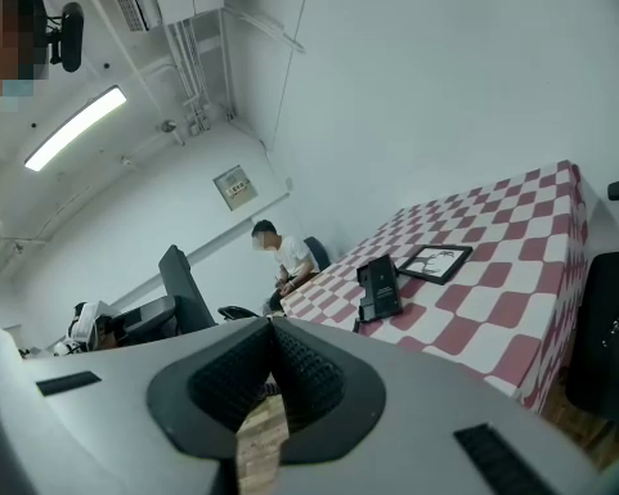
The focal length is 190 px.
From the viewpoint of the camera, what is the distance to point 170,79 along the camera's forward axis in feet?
4.488

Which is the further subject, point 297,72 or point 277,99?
point 277,99

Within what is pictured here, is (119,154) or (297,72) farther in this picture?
(119,154)

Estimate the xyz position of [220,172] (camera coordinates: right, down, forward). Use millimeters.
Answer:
(-1293, -1096, 2524)

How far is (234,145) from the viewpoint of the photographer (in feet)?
8.401

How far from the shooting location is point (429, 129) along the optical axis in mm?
787

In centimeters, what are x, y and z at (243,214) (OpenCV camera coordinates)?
(-93.7, -47.4, 264.8)

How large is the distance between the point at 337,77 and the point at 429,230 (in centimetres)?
102.6

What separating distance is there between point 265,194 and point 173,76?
200.4 centimetres

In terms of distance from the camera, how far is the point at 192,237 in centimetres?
244.5

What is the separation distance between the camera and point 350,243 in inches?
90.36

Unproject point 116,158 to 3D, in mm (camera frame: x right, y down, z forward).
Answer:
(-2735, -1223, 1760)

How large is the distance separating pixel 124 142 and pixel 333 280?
3.095m

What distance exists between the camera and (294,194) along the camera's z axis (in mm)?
2788

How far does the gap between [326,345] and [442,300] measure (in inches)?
18.84

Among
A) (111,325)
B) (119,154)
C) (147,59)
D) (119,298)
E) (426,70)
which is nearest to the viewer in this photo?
(111,325)

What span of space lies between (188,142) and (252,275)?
2.322m

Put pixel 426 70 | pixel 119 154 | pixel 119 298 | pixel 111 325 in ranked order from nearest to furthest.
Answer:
pixel 111 325, pixel 426 70, pixel 119 154, pixel 119 298

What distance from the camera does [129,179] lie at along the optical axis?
82.61 inches

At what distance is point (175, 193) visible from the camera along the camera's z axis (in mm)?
2341

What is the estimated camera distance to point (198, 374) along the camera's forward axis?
5.5 centimetres

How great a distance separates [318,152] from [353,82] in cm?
78.9

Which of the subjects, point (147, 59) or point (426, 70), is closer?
point (426, 70)
